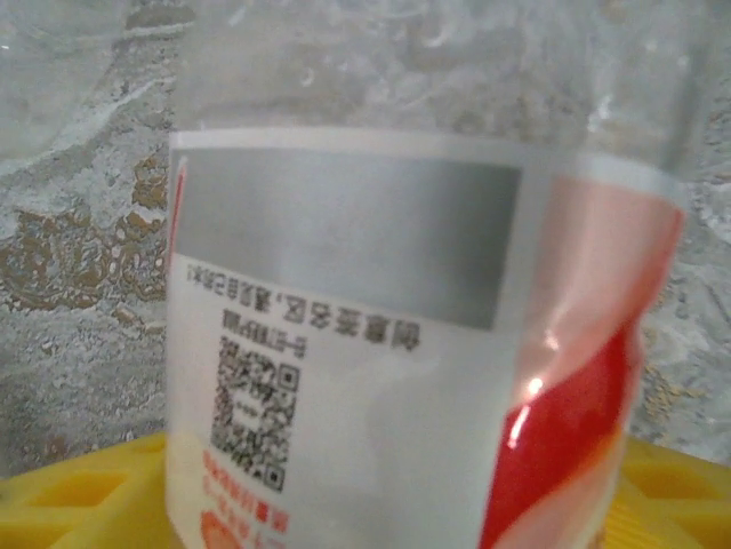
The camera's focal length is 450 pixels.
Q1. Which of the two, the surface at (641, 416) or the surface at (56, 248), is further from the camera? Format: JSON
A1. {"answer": "surface at (56, 248)"}

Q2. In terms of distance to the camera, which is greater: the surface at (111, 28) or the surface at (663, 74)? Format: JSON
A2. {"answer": "surface at (111, 28)"}

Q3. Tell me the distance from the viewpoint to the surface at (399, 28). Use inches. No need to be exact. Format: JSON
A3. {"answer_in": 4}

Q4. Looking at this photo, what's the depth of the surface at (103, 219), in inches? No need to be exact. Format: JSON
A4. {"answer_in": 5}

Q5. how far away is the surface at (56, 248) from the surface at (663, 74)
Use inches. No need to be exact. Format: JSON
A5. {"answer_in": 6}

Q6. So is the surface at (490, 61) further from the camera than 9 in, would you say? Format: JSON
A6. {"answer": false}

